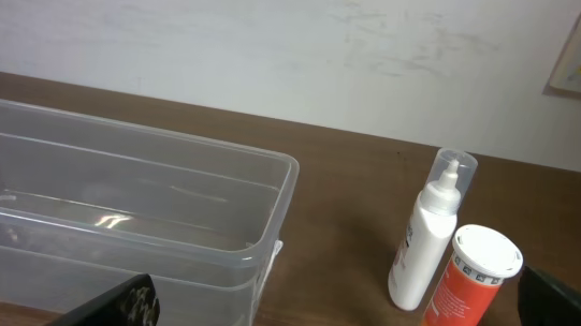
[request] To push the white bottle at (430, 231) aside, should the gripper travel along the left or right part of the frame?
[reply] right
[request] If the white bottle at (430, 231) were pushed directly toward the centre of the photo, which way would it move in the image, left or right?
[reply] left
